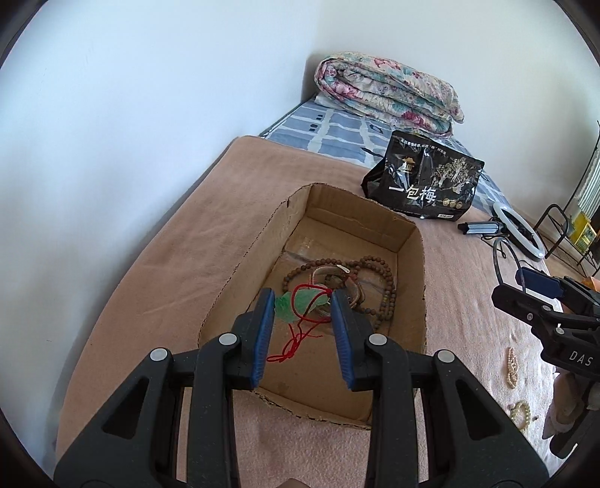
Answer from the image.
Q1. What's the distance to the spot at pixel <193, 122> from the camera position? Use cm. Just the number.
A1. 31.4

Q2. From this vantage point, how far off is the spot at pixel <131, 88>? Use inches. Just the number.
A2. 6.5

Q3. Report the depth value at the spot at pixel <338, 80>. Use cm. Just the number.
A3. 87.1

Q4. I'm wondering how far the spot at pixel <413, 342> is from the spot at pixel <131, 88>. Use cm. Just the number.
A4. 39.8

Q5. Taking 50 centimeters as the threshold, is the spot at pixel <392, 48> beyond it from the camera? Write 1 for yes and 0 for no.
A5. 1

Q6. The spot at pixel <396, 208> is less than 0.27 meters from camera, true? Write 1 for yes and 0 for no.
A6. 0

